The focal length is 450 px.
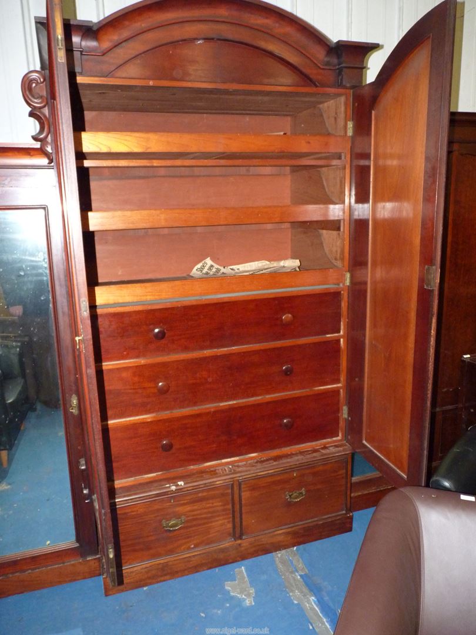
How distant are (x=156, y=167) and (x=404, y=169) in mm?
955

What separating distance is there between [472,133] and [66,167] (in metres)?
1.90

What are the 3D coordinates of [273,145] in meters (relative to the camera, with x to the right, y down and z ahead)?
(0.14, -0.67, 1.73)

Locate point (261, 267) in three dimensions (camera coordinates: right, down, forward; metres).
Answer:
(0.10, -0.21, 1.89)

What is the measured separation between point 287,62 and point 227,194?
1.98 ft

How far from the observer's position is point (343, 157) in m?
1.84

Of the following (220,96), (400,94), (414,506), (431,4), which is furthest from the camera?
(431,4)

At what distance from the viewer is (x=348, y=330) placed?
1.96 metres

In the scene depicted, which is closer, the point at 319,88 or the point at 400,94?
the point at 400,94

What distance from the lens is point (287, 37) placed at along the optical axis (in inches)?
65.3

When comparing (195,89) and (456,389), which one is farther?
(456,389)

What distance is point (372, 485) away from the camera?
2.31 meters

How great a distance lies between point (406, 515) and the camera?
1146 millimetres

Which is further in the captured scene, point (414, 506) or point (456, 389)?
point (456, 389)

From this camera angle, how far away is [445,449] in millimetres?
2418

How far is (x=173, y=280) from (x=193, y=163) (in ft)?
1.45

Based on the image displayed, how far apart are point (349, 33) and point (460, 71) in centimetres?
70

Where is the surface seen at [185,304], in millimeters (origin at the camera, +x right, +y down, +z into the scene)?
(-202, -49, 1715)

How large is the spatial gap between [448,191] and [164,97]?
1370 millimetres

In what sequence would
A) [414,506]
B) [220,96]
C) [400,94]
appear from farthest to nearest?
1. [220,96]
2. [400,94]
3. [414,506]

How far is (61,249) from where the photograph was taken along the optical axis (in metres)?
1.68

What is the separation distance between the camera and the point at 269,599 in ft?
5.86

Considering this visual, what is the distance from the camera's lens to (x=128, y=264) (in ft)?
6.52
